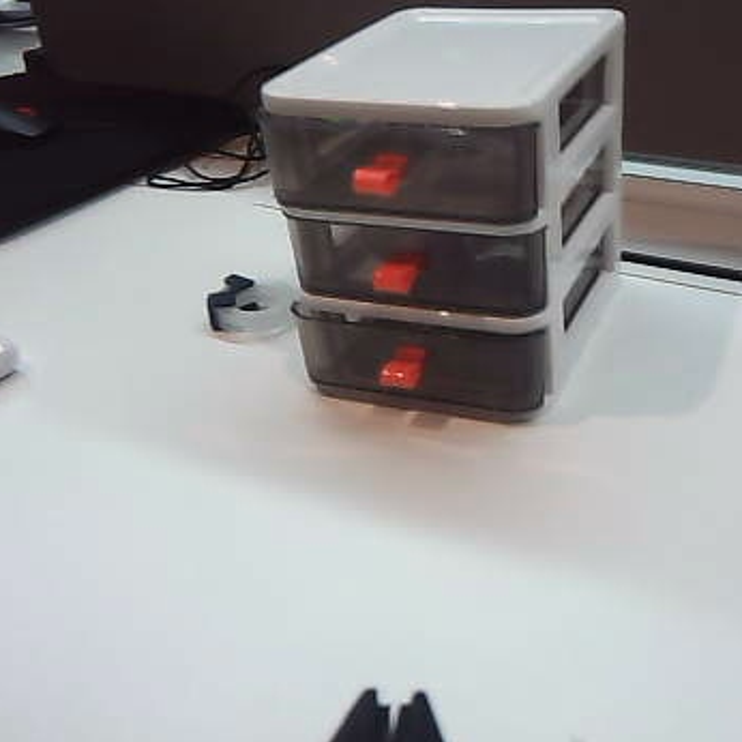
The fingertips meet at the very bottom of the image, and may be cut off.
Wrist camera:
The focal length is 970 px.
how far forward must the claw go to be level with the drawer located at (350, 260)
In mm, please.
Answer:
355 millimeters
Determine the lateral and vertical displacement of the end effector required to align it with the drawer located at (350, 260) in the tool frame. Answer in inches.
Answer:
Left by 2.5 inches; down by 4.8 inches
